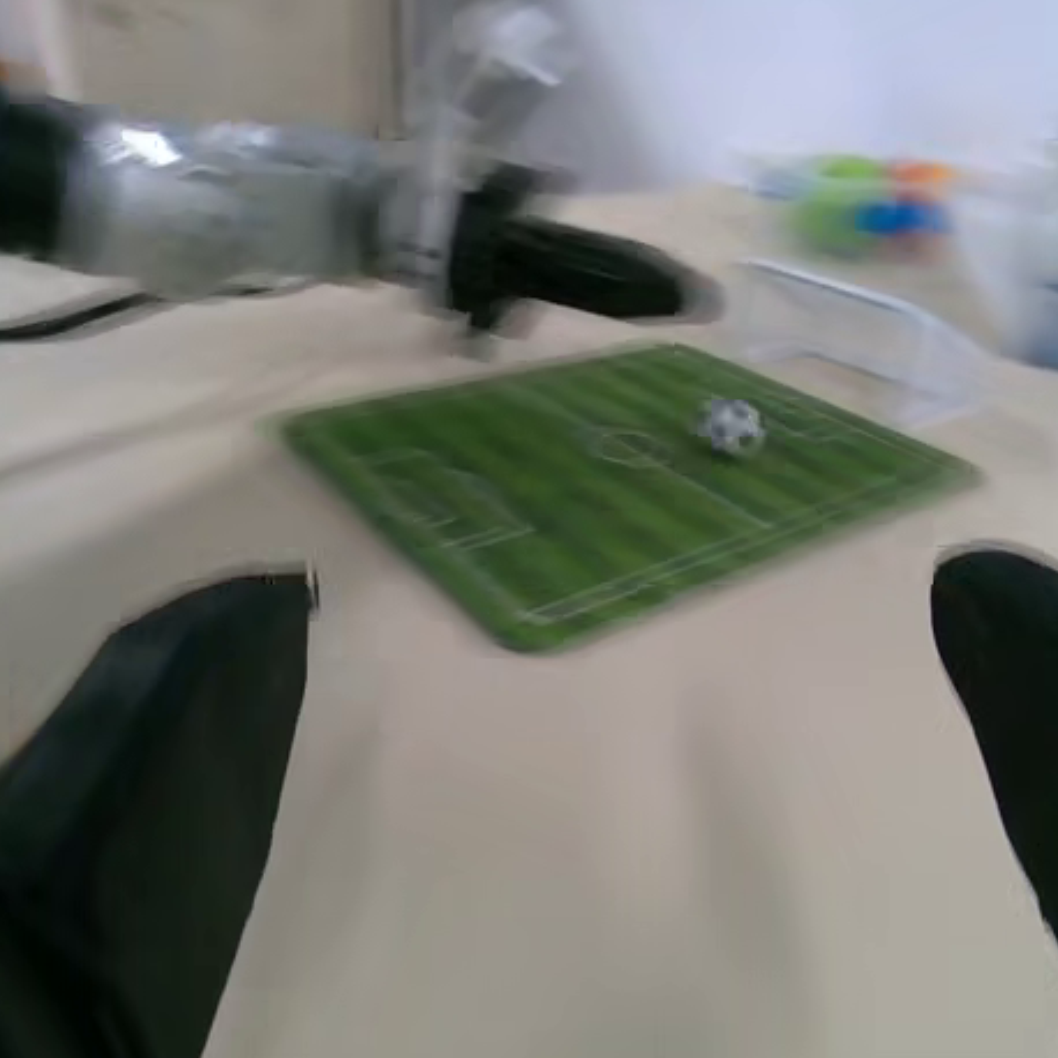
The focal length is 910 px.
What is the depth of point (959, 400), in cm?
48.3
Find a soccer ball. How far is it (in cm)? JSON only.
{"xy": [731, 426], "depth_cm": 41.3}
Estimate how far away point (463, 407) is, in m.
0.444
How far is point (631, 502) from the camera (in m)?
0.362
